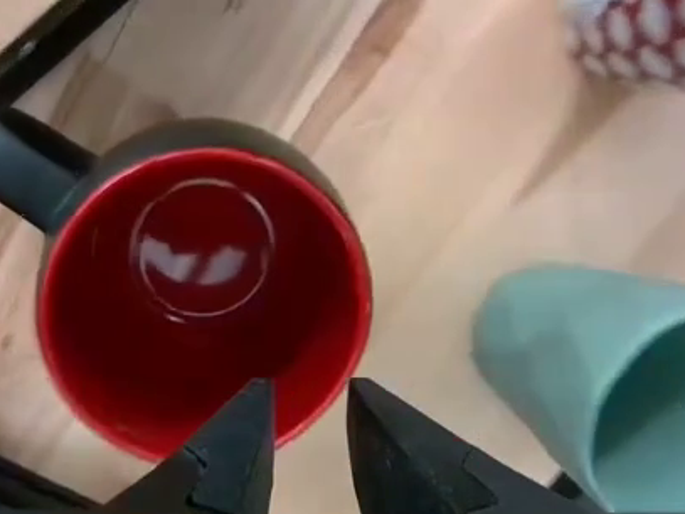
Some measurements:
In gripper coordinates, how is the dark handle at <2, 152> offset from the fingertips? left 78mm / up 45mm / forward 48mm
Determine how far the end effector tips are from the dark red mug at <206, 295>. approx. 126mm
